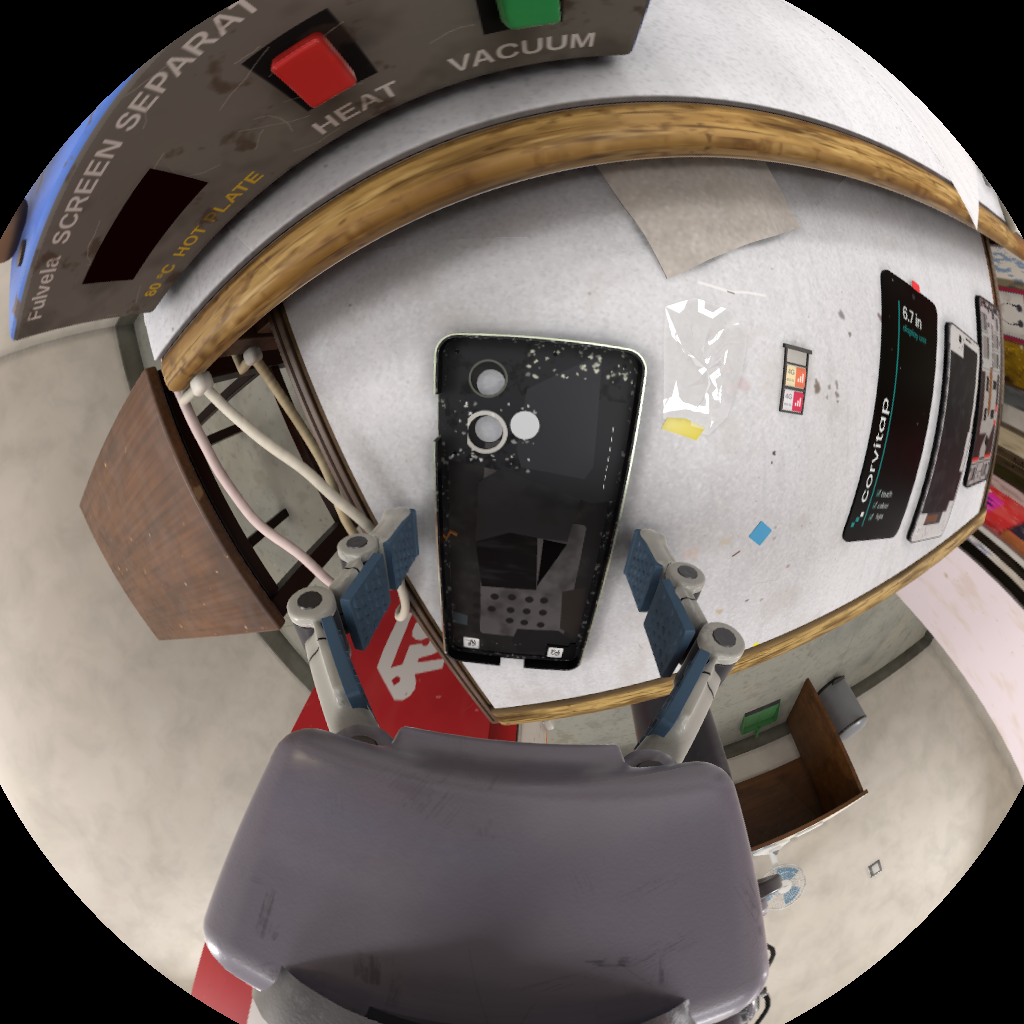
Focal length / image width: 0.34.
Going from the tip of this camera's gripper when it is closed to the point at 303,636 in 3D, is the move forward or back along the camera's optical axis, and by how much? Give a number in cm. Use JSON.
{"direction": "back", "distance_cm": 5.7}

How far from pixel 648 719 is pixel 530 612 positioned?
36.3 cm

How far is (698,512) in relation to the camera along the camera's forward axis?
0.144 meters

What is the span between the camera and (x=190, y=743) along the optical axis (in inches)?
26.20

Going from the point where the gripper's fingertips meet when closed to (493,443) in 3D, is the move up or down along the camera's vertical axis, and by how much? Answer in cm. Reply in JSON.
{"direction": "up", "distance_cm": 4.3}

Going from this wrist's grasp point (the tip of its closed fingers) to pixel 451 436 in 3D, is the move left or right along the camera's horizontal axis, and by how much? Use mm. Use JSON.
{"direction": "left", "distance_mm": 28}

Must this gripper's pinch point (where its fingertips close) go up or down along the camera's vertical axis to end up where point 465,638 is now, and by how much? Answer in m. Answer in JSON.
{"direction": "down", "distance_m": 0.055}

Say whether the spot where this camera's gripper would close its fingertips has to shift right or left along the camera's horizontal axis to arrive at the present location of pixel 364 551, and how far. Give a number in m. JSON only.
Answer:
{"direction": "left", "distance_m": 0.054}

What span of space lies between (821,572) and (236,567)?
54.6cm

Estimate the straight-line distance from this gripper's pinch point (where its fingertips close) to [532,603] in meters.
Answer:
0.044

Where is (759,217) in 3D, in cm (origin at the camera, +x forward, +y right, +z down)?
(7.8, 9.9, -11.8)

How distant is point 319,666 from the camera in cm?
7.3

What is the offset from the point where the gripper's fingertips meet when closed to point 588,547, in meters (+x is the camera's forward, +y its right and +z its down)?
(0.015, 0.030, 0.000)

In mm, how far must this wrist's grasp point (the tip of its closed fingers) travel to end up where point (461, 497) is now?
35

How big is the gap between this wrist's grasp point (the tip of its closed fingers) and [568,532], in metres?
0.024

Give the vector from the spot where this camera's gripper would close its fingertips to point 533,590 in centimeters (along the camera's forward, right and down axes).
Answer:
(2.8, 0.6, 2.2)

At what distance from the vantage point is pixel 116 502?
0.302 m

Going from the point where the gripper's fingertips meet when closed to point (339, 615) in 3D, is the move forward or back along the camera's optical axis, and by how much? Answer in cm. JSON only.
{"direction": "back", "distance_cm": 4.7}

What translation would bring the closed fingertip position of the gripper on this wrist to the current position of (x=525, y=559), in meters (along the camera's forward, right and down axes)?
(0.019, 0.002, 0.006)

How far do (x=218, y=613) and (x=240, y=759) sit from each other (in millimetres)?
1152
